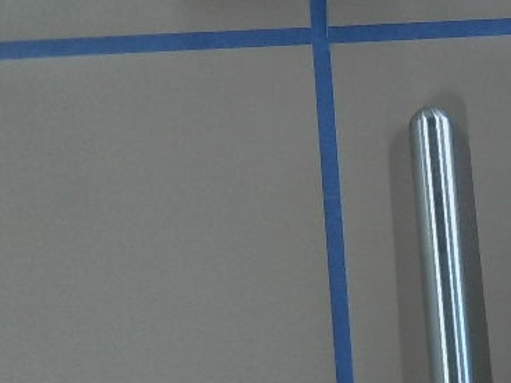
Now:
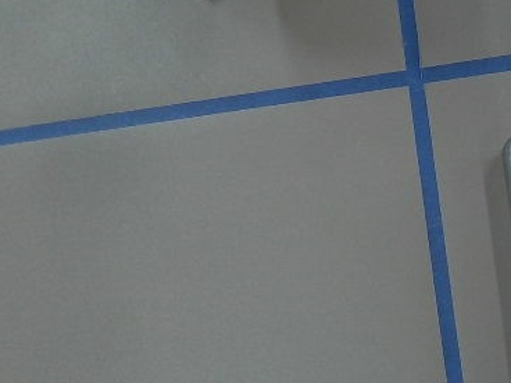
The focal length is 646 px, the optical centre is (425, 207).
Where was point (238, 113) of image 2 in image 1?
[113, 56]
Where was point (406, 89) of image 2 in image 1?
[309, 48]
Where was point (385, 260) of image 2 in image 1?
[275, 231]
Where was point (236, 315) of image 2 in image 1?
[100, 285]
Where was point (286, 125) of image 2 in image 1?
[170, 75]
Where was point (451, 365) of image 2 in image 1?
[341, 347]
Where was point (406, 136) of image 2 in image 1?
[306, 99]
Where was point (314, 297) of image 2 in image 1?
[192, 269]
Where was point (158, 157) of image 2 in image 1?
[13, 99]
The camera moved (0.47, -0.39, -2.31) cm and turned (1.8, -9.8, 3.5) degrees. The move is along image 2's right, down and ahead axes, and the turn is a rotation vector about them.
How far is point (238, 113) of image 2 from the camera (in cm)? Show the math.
Match in image 1: (113, 56)
Lens distortion: small
Corrected for the turn = (113, 56) rotated by (-1.8, 9.8, -3.5) degrees = (234, 101)
Disparity in y = 101 − 113 = -12 px
Pixels from centre = 101 − 207 = -106 px
Depth = (focal length × move down − pixels from centre × move ahead) / disparity = (646 × (-0.39) − (-106) × (-2.31)) / (-12) = (-251.94 − 244.86) / (-12) = -496.8 / (-12) = 41.4 cm
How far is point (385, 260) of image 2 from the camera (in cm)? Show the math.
Match in image 1: (275, 231)
Lens distortion: small
Corrected for the turn = (275, 231) rotated by (-1.8, 9.8, -3.5) degrees = (390, 256)
Disparity in x = 390 − 385 = 5 px, too small to triangulate
Depth ≈ 39.8 cm
